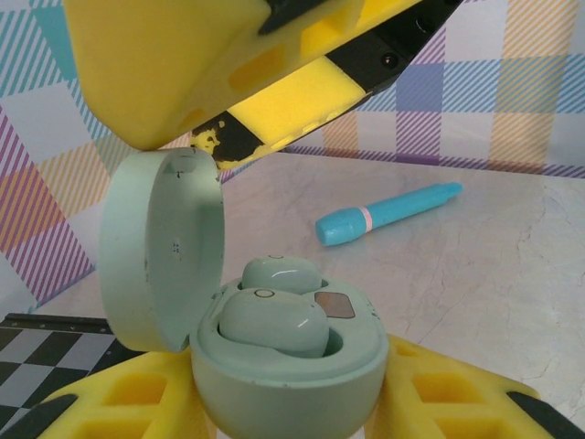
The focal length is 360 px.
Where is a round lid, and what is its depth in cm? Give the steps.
Pixel: (160, 247)
Endpoints: (160, 150), (160, 350)
Apparent size = 350 - 150 = 200 px
Physical size ~ 3.5 cm
Distance from the camera = focal length * physical size / apparent size = 360 * 3.5 / 200 = 6.3 cm
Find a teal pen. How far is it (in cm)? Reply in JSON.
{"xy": [388, 212], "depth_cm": 49.2}
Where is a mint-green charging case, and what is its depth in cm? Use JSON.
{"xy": [292, 380], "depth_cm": 5.4}
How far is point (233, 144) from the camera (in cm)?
12.4
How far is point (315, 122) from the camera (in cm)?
12.5
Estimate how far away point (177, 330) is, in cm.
6.4
